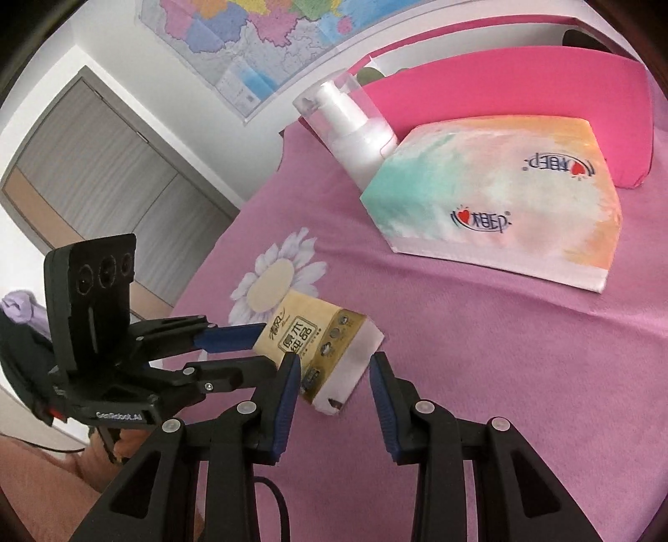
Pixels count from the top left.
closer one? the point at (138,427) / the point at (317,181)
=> The point at (138,427).
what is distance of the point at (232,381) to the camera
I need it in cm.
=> 12.4 centimeters.
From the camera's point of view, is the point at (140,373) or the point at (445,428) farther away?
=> The point at (140,373).
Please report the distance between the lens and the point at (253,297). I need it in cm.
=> 25.3 centimeters.
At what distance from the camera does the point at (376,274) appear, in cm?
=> 16.9 centimeters.
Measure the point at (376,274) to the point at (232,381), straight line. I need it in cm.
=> 11.1 centimeters.
